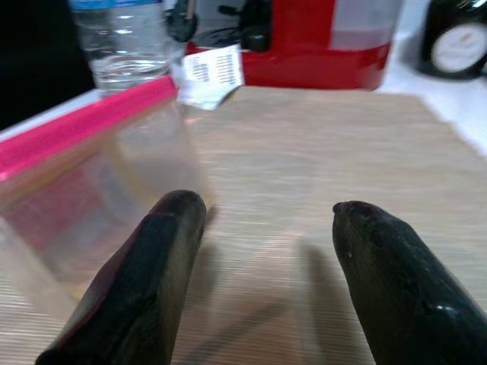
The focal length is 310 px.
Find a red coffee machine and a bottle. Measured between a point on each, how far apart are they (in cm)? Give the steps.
Red coffee machine: pixel (335, 57), depth ≈ 34.0 cm
Bottle: pixel (124, 38), depth ≈ 20.9 cm
Difference in the image plane ≈ 18.8 cm
Depth difference = 34.0 - 20.9 = 13.1 cm
Total distance = √(difference in the image plane² + depth difference²) = √(18.8² + 13.1²) = 22.9 cm
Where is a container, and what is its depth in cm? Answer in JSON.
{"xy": [74, 161], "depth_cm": 11.3}
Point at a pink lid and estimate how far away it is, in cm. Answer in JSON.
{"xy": [23, 151], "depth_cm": 9.4}
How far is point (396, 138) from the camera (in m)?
0.265
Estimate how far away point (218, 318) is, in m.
0.125
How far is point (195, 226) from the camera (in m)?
0.095
